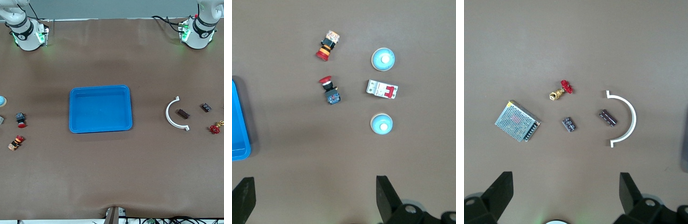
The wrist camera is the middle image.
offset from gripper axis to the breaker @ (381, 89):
15.3 centimeters to the right / 5.6 centimeters up
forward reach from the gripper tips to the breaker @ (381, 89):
38.4 centimeters
